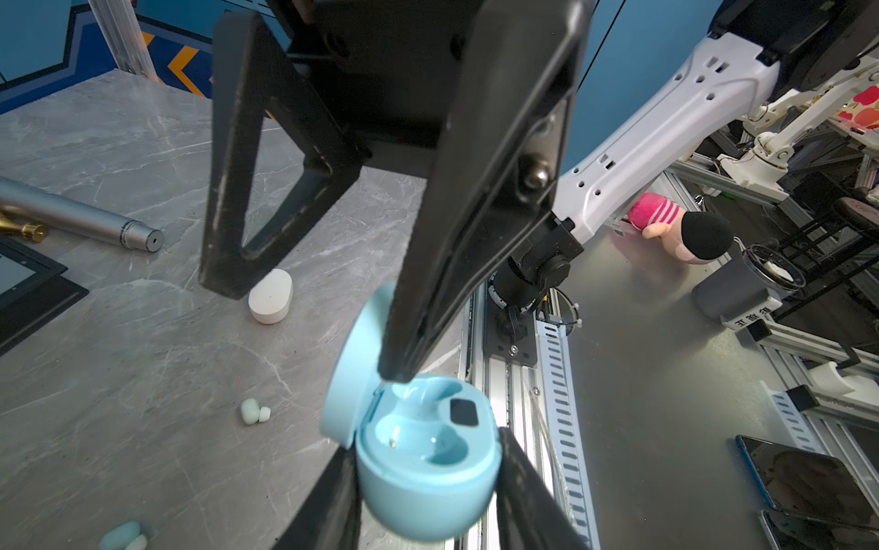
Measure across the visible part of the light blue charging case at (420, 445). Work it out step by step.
Physical size ≈ 5.0 cm
Edge pixels: (342, 350), (479, 516)
Size in pixels = √((479 - 342)² + (516 - 350)²) = 215 px
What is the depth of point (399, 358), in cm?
7.3
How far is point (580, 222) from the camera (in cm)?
31.9
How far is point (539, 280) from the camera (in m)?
0.358
